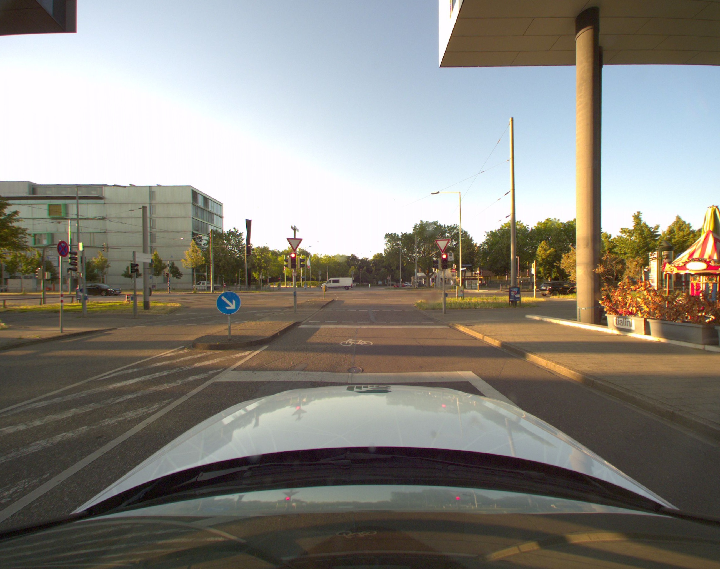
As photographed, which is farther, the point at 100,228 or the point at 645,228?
the point at 100,228

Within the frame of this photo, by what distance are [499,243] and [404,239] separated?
21.5 m

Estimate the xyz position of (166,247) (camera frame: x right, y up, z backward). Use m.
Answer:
(-50.72, 8.94, -68.70)

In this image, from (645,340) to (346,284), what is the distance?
167 ft

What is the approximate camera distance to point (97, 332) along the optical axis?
404 inches

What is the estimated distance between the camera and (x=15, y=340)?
818cm

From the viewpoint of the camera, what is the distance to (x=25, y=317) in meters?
14.4

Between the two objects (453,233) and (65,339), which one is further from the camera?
(453,233)

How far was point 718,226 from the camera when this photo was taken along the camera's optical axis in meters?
9.32

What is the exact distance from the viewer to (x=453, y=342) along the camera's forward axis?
7.23 metres

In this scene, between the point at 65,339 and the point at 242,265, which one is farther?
the point at 242,265

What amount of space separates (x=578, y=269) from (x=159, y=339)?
14.0m

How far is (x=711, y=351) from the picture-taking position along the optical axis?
5.31 metres

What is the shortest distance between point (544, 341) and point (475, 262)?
54829 mm

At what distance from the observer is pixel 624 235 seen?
23.3m

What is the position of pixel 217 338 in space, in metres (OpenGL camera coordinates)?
(-3.94, -1.45, -7.18)

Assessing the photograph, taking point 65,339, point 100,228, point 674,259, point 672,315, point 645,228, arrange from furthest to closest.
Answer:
point 100,228
point 645,228
point 65,339
point 674,259
point 672,315

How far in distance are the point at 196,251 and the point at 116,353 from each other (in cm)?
3581

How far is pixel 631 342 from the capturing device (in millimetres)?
6213

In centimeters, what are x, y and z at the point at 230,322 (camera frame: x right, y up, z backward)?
(-569, -166, -1141)

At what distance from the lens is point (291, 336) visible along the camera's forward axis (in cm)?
809

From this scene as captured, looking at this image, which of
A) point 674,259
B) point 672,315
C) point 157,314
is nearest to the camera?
point 672,315

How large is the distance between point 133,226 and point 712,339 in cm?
9269
